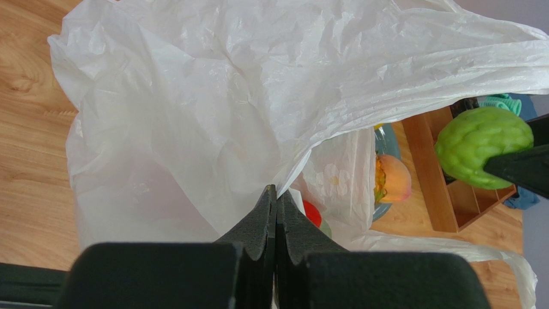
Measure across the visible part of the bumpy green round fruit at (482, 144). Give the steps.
Real size ≈ 7.3 cm
Edge pixels: (463, 181), (503, 108)
Size in the image = √((503 - 463)² + (181 - 108)²) = 83 px
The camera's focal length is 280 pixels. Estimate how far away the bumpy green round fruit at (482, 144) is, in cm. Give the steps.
Depth = focal length × real size / size in the image = 280 × 7.3 / 83 = 24.6 cm
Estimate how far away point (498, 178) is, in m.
0.228
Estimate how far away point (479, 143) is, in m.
0.230
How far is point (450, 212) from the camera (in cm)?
51.4
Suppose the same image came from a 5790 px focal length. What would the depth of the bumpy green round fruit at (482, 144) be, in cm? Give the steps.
Depth = focal length × real size / size in the image = 5790 × 7.3 / 83 = 509.2 cm
